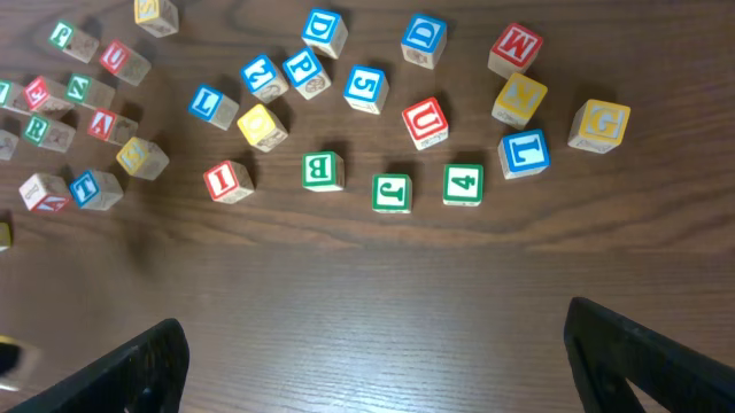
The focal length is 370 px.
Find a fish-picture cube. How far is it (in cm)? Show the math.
Position in the image: (521, 148)
Edge pixels: (518, 133), (528, 174)
Span in the image = √((528 - 518)² + (174 - 133)²) = 42 px
True span ≈ 3.3 cm
Depth = focal length × true span / span in the image = 370 × 3.3 / 42 = 29.1 cm
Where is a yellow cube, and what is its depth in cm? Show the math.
Position in the image: (519, 99)
Edge pixels: (501, 90), (534, 111)
Span in the image = √((534 - 501)² + (111 - 90)²) = 39 px
True span ≈ 3.0 cm
Depth = focal length × true span / span in the image = 370 × 3.0 / 39 = 28.5 cm
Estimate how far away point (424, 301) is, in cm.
32.3
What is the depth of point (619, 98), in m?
0.306
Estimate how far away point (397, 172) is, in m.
0.340
